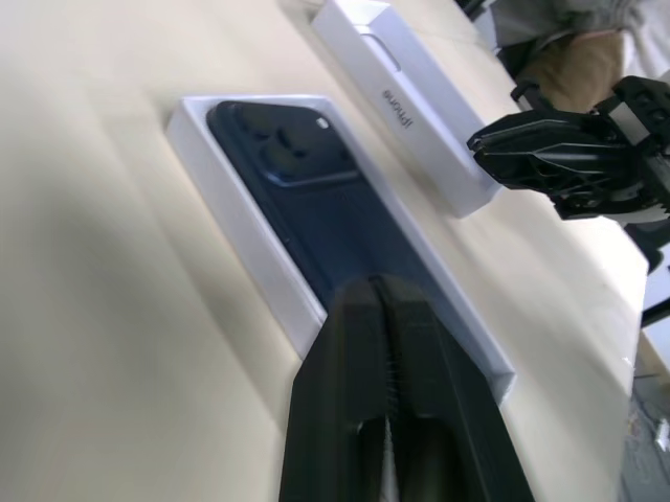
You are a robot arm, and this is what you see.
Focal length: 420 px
Q1. Which is closer: pixel x=388, y=290, pixel x=401, y=42?
A1. pixel x=388, y=290

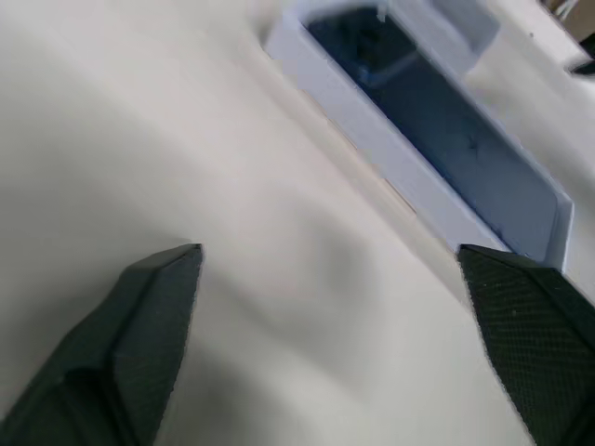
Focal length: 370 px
Q2. Which is closer: pixel x=184, y=343, pixel x=309, y=351?
A2. pixel x=184, y=343

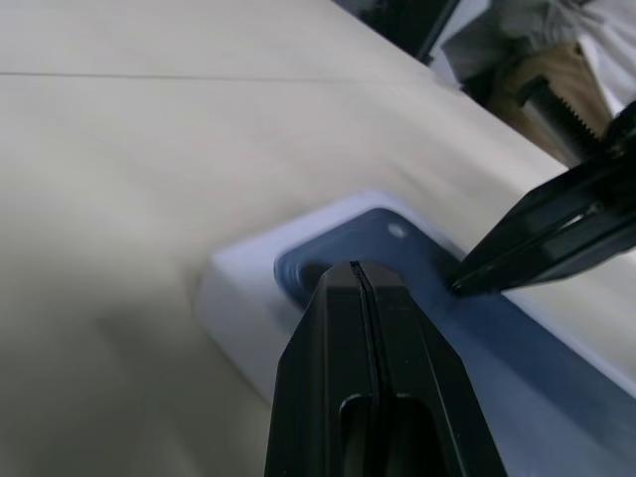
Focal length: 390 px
Q3. Which is closer: pixel x=576, y=363, pixel x=252, y=322?
A3. pixel x=252, y=322

